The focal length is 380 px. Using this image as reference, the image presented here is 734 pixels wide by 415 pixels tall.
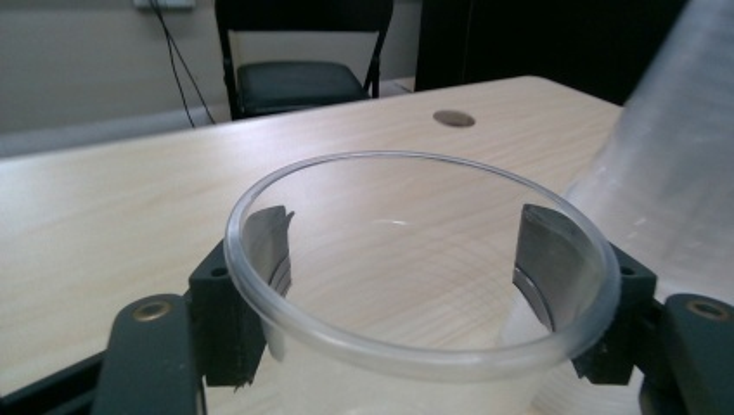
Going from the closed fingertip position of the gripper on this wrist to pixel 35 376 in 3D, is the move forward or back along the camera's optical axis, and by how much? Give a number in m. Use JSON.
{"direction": "forward", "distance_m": 0.057}

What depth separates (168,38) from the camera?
1.207m

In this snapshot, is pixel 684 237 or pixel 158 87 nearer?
pixel 684 237

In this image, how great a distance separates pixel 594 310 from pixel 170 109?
4.968ft

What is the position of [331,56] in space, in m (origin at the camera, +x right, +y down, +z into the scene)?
(-0.138, -0.587, 1.449)

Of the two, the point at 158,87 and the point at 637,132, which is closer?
the point at 637,132

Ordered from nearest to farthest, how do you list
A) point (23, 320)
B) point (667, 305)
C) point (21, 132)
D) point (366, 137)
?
point (667, 305)
point (23, 320)
point (366, 137)
point (21, 132)

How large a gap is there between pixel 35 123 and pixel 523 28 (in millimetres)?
1550

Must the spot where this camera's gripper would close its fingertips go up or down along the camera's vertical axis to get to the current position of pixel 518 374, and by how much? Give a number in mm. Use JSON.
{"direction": "down", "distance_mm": 18}

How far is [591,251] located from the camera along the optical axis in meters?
0.082

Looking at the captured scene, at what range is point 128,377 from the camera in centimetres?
5.2

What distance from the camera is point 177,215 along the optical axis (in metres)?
0.266

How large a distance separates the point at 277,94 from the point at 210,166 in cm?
80.9

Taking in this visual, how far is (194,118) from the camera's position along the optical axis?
4.537 feet

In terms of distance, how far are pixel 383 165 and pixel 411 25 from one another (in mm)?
1741

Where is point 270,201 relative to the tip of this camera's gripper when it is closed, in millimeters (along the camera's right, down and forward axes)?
(-35, -9, -15)

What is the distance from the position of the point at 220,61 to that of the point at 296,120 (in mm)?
1116

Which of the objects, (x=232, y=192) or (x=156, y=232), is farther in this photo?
(x=232, y=192)

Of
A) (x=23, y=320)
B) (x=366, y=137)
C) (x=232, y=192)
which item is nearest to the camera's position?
(x=23, y=320)

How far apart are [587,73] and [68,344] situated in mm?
1193

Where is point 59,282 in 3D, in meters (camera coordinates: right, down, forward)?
(-0.175, 0.043, 0.212)

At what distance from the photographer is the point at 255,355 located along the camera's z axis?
0.081m

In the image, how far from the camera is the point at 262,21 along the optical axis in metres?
0.916

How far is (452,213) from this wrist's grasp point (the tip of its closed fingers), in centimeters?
3.7

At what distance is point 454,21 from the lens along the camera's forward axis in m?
1.352

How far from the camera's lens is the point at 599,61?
3.192ft

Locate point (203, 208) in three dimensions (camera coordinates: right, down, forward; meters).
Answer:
(-0.120, 0.000, 0.274)
